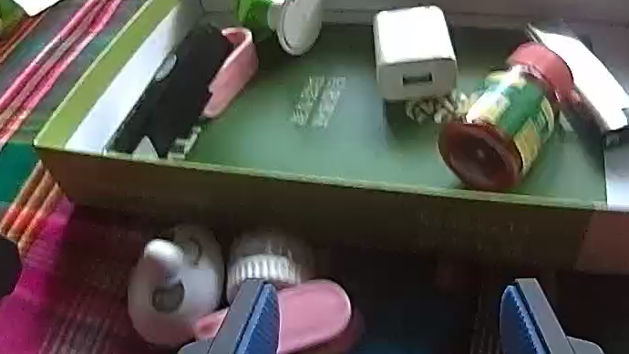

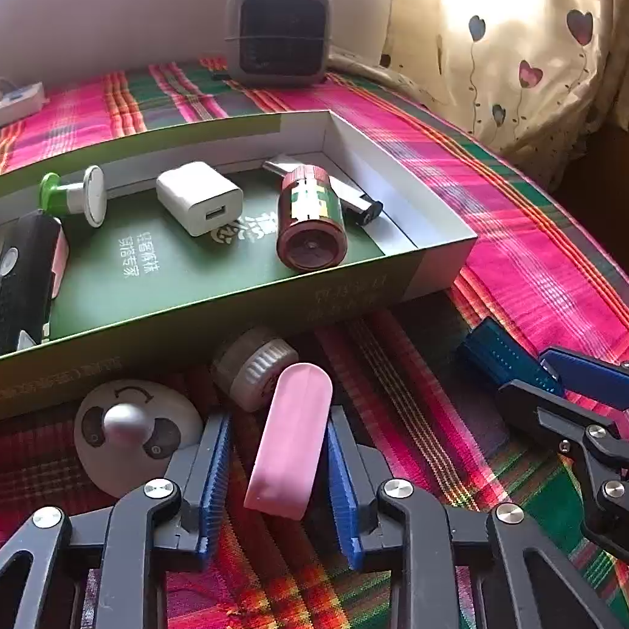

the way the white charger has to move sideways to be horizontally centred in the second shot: right.
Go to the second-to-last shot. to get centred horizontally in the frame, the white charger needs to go left.
